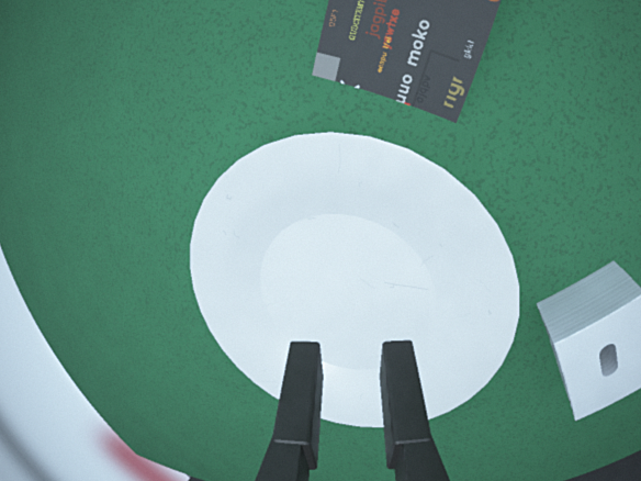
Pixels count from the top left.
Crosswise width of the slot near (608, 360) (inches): 0.3
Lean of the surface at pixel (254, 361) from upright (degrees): 66
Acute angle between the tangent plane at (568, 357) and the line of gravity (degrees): 90
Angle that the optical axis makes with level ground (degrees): 60
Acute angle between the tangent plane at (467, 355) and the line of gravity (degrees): 66
